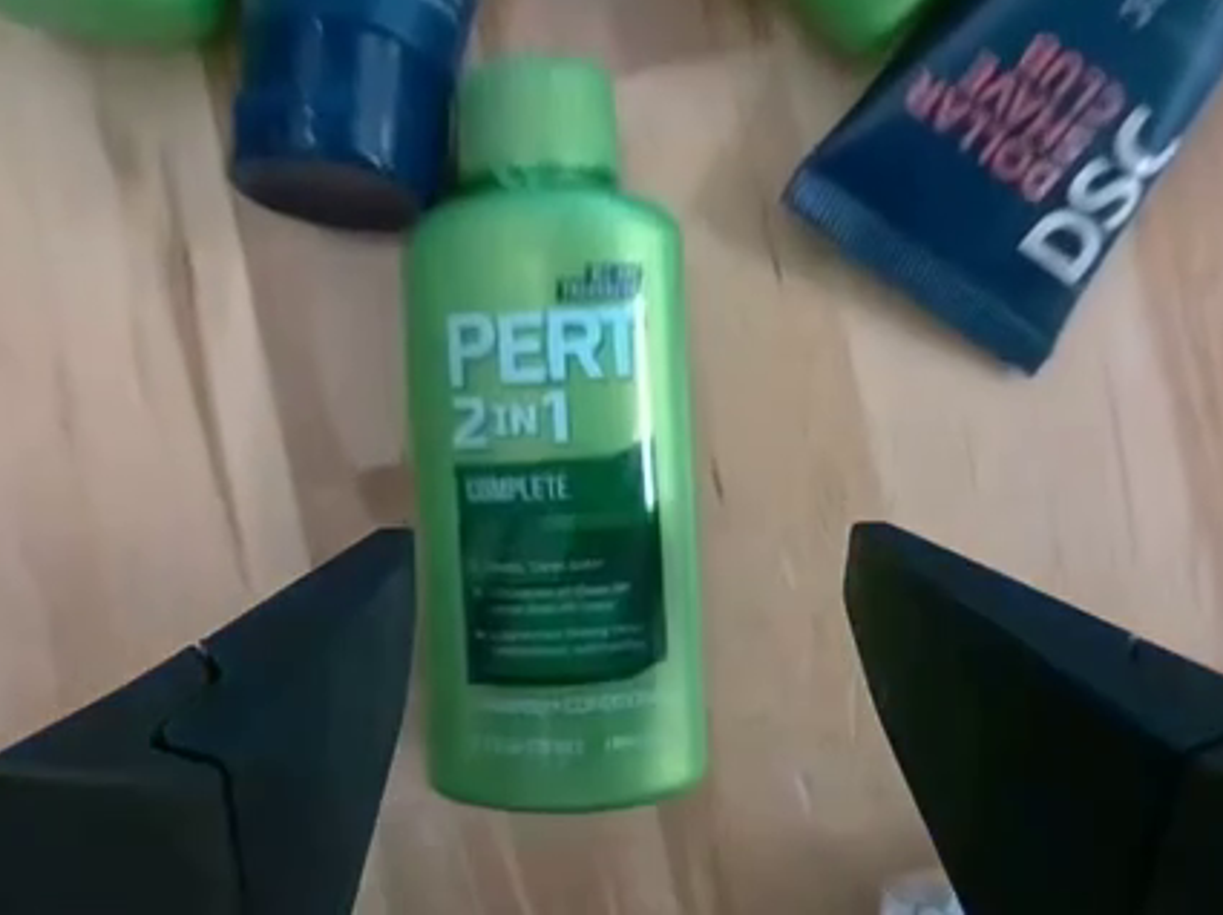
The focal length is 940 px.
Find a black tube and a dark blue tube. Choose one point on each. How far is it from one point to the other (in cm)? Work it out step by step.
Black tube: pixel (1074, 93), depth ≈ 12.2 cm
Dark blue tube: pixel (352, 38), depth ≈ 11.9 cm
Gap in the image plane ≈ 9.5 cm
Depth gap = 12.2 − 11.9 = 0.3 cm
Total distance = √(gap in the image plane² + depth gap²) = √(9.5² + 0.3²) = 9.5 cm
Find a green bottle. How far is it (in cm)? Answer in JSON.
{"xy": [553, 427], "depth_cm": 11.4}
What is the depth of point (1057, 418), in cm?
13.5
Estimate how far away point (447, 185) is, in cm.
12.7
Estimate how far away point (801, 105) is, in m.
0.139
